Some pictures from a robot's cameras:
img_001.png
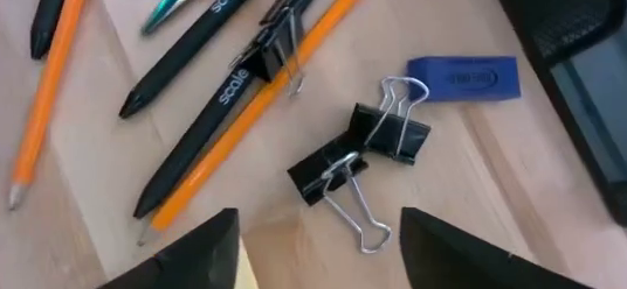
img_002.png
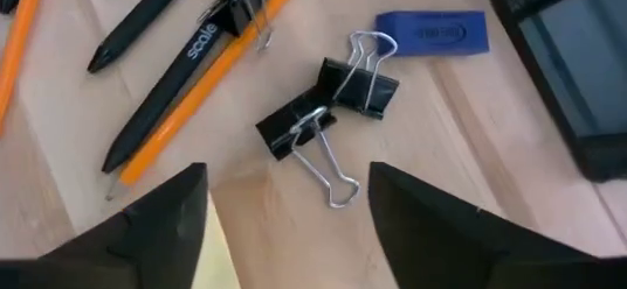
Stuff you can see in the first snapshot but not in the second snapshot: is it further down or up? up
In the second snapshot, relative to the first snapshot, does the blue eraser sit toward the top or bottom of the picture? top
